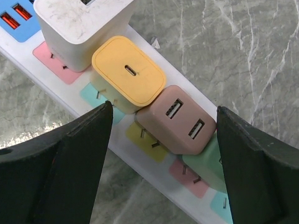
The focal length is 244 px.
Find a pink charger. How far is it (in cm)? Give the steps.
Pixel: (174, 127)
Edge pixels: (154, 100), (204, 146)
Span in pixels = sqrt((204 - 154)^2 + (146 - 100)^2) = 68 px
Actual span ≈ 4.0 cm
Depth = focal length * actual span / span in pixels = 244 * 4.0 / 68 = 14.4 cm
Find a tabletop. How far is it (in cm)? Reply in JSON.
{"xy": [286, 24], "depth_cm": 29.4}
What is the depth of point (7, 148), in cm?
8.0
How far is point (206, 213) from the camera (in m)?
0.178
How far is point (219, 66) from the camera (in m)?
0.247
